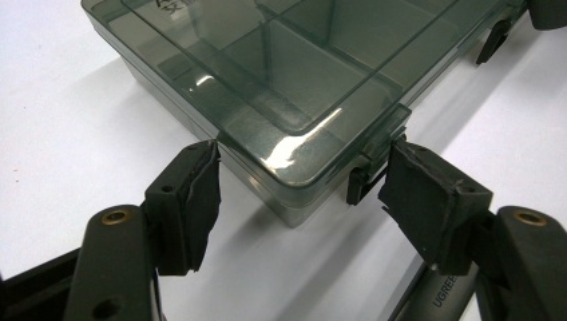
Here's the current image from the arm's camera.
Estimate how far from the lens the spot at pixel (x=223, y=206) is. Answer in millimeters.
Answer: 125mm.
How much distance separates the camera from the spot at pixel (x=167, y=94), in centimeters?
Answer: Maybe 10.4cm.
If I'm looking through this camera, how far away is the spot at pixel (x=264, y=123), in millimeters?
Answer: 92mm, roughly.
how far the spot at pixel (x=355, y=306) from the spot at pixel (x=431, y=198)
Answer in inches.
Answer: roughly 2.2in
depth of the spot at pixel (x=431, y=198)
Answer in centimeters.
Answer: Close to 7.3cm.
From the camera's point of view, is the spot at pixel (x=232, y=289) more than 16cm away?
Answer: No.
